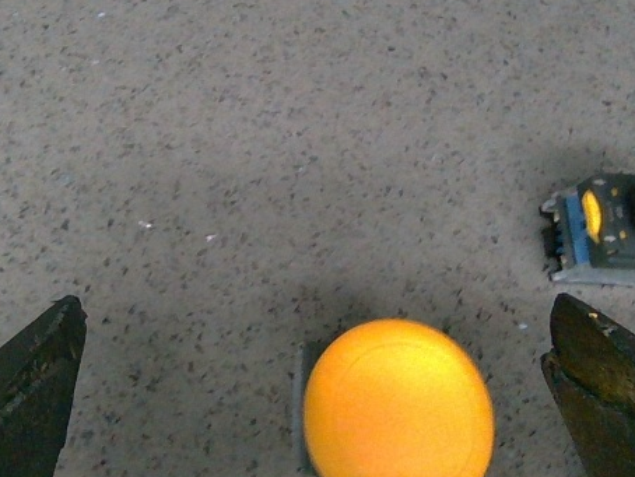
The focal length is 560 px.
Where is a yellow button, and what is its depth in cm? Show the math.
Location: (399, 414)
Edge pixels: (304, 416), (494, 416)
Size in pixels = 494 - 304 = 190 px
Actual size ~ 3.7 cm
Depth = focal length * actual size / size in pixels = 560 * 3.7 / 190 = 10.9 cm
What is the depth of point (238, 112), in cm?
21.0
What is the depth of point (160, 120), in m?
0.207
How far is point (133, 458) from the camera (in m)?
0.164
